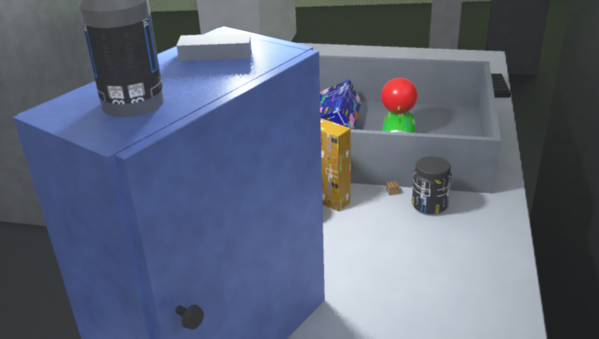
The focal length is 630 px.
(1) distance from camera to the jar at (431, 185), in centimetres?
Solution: Around 116.9 cm.
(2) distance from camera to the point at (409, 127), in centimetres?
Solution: Around 136.8 cm.
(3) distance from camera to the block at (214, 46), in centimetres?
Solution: Around 77.7 cm.
